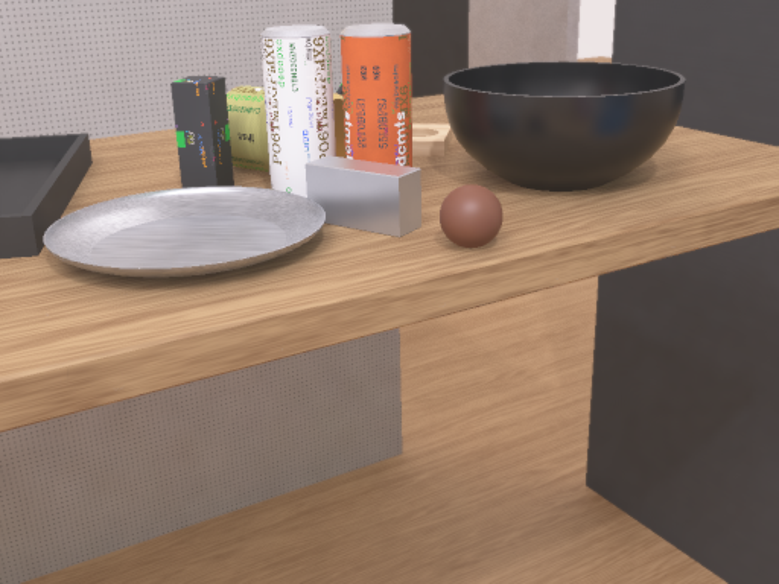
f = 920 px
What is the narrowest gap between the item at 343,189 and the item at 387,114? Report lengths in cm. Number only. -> 2.3
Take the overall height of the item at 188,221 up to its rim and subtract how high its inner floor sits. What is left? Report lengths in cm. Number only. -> 1.5
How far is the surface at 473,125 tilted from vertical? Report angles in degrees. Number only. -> 12
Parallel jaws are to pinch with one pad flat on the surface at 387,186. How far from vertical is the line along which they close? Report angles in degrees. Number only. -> 90
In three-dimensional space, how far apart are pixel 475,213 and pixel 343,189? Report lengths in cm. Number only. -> 11.3
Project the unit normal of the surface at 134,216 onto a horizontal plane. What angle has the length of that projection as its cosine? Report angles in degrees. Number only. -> 71
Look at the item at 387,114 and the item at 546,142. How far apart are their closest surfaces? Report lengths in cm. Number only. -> 3.5
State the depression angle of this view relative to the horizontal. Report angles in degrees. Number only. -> 21
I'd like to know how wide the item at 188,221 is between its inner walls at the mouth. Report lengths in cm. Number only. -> 18.6
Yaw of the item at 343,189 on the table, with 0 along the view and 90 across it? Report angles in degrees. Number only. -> 55
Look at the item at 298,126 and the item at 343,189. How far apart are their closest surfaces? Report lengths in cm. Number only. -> 1.9
